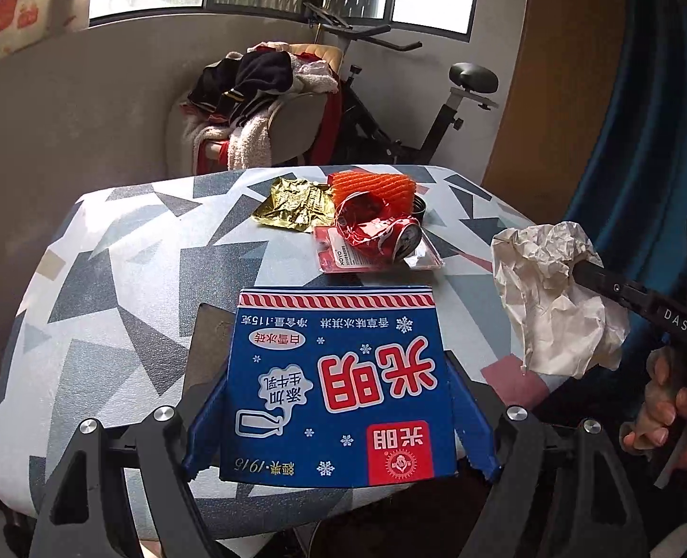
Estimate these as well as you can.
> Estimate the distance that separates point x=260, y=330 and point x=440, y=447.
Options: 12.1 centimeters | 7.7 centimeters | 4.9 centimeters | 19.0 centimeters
7.7 centimeters
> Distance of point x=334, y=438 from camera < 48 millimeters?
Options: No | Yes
No
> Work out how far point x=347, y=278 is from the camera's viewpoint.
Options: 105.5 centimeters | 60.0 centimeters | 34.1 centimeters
34.1 centimeters
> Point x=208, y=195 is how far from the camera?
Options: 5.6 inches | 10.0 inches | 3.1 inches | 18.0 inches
18.0 inches
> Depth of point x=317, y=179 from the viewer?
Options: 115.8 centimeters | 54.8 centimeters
54.8 centimeters
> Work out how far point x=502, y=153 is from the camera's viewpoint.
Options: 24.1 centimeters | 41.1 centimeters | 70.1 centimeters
70.1 centimeters
